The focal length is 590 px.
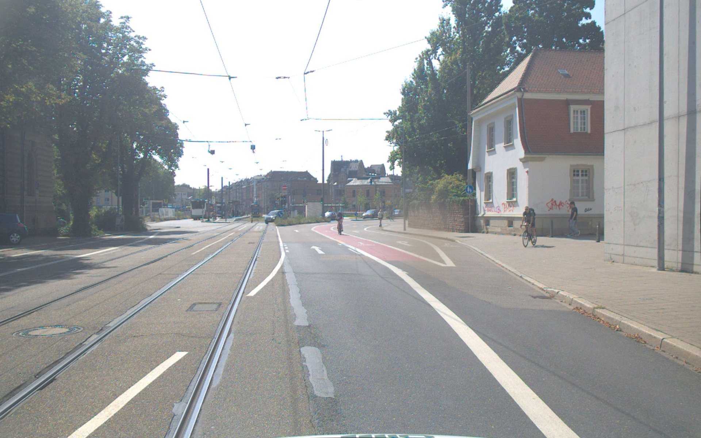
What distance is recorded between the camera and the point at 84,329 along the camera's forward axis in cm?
743

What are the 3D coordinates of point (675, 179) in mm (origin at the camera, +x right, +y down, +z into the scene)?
(8285, -884, 15276)

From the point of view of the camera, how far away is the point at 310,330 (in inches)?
295

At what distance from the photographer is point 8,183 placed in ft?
128

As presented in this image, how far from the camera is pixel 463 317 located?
29.3 ft

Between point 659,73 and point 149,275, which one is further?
point 659,73

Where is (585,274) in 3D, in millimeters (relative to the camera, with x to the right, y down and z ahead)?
(5826, 1427, 14973)

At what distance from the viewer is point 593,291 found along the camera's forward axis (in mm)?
11642

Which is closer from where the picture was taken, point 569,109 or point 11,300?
point 11,300

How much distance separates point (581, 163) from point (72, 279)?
28.4 metres

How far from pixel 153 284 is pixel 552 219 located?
86.2 ft

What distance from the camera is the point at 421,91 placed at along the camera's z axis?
2056 inches

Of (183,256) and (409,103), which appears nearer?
(183,256)

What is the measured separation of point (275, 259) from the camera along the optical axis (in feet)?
58.1

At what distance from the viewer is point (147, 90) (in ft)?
117

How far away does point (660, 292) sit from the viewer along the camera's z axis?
1124 cm

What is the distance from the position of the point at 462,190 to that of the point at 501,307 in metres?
36.2

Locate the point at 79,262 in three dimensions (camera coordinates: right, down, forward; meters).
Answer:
(-7.96, 1.30, 16.93)

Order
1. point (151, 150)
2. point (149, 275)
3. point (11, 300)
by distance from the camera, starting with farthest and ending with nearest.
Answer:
point (151, 150) → point (149, 275) → point (11, 300)

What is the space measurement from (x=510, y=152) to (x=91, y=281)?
28098mm

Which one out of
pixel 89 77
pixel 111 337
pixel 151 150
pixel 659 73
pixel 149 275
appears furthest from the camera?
pixel 151 150

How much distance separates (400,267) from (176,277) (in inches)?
244

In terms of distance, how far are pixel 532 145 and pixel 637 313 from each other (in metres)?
25.0
